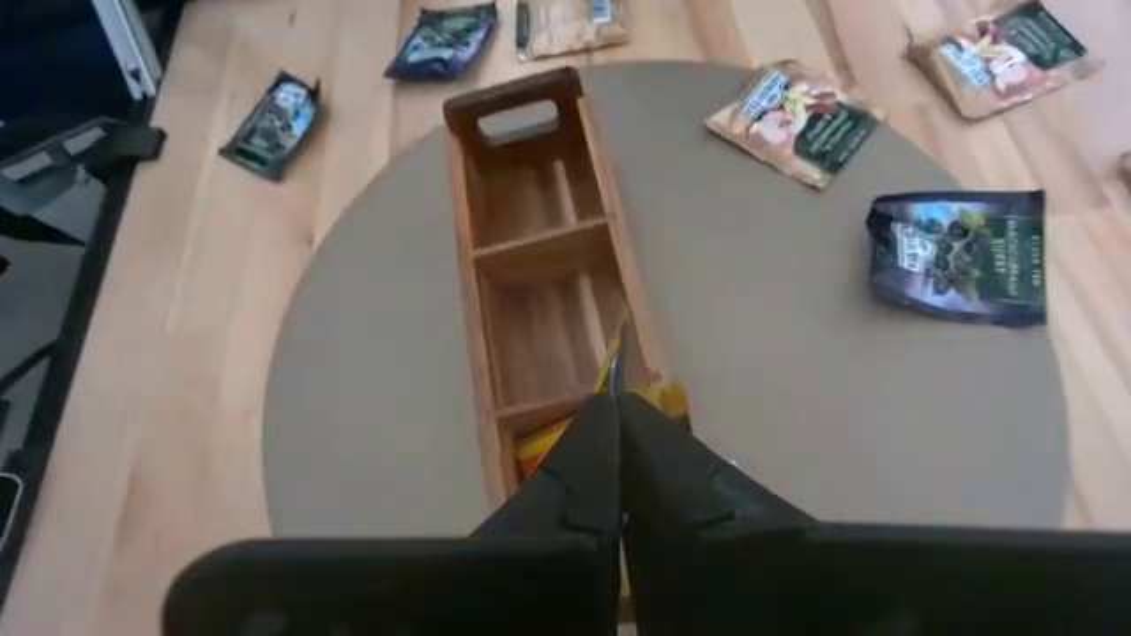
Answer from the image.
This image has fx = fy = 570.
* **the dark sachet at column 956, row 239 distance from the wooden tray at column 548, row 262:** 19.1 cm
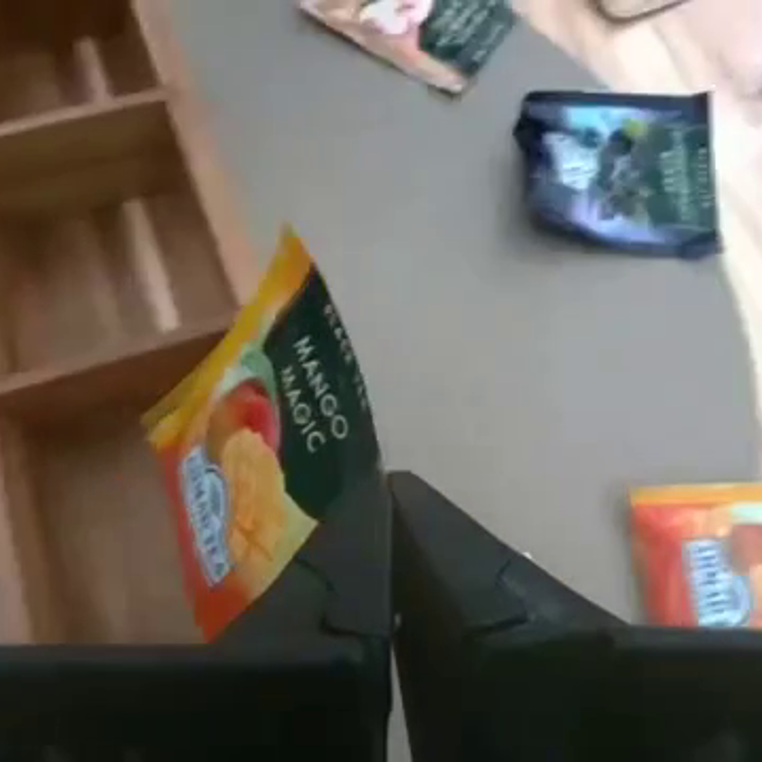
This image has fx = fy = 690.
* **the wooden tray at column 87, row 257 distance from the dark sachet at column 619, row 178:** 18.8 cm
